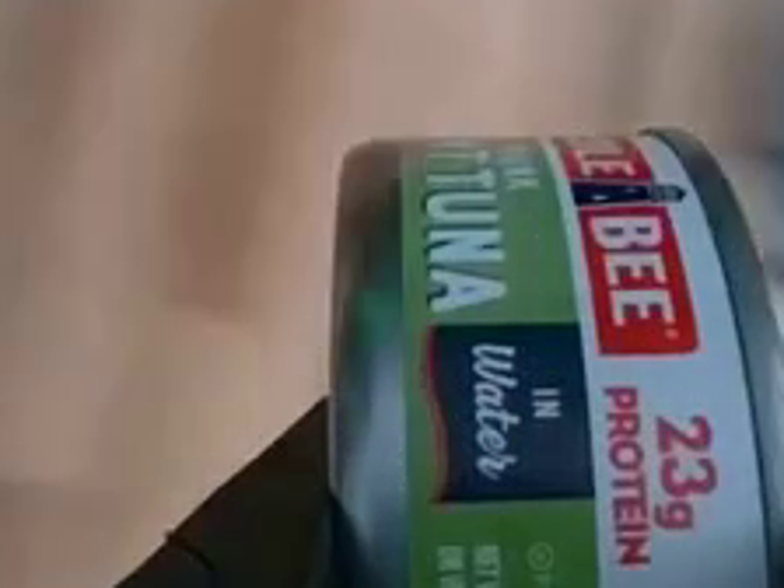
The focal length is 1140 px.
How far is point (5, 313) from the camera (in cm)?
28.7
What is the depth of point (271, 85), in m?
0.33
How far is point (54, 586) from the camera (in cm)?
29.9
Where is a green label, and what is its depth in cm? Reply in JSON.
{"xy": [502, 393], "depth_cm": 8.2}
